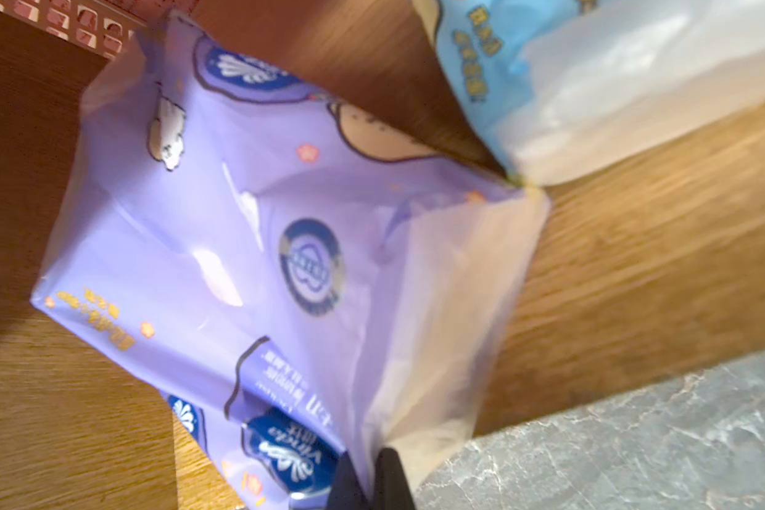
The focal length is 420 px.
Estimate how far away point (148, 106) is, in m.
0.118
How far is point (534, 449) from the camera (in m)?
0.256
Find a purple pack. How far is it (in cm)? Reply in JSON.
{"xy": [285, 263], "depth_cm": 9.3}
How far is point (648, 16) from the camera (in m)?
0.067
